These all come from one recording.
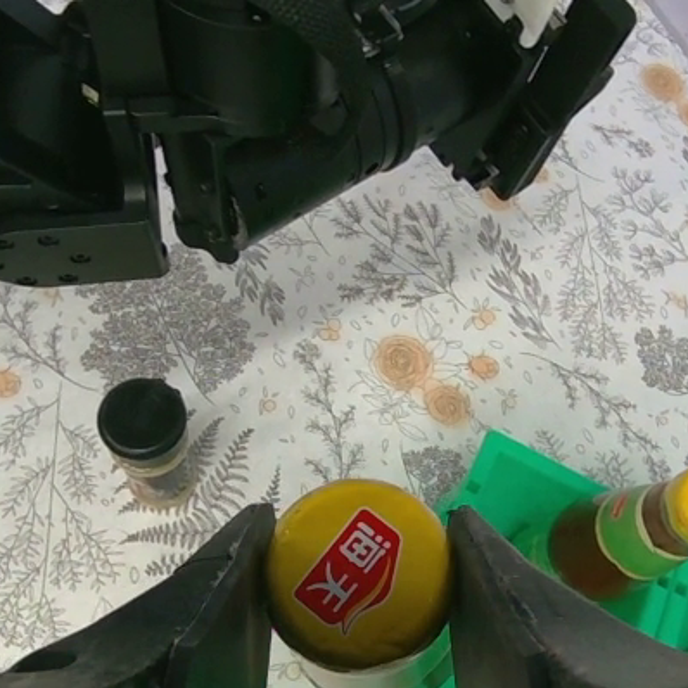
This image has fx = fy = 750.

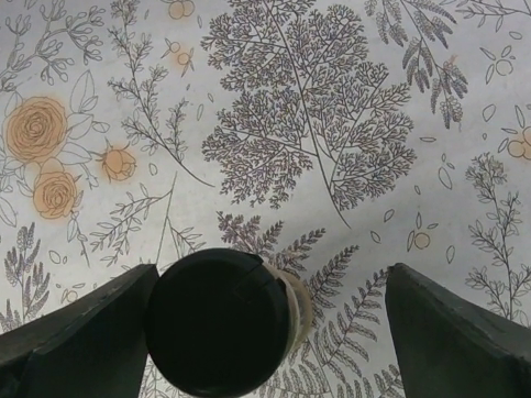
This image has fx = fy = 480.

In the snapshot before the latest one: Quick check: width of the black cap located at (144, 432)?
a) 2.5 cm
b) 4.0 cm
b
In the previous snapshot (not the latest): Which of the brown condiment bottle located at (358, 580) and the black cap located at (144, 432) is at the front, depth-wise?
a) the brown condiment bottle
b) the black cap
a
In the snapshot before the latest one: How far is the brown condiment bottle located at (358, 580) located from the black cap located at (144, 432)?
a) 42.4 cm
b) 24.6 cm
b
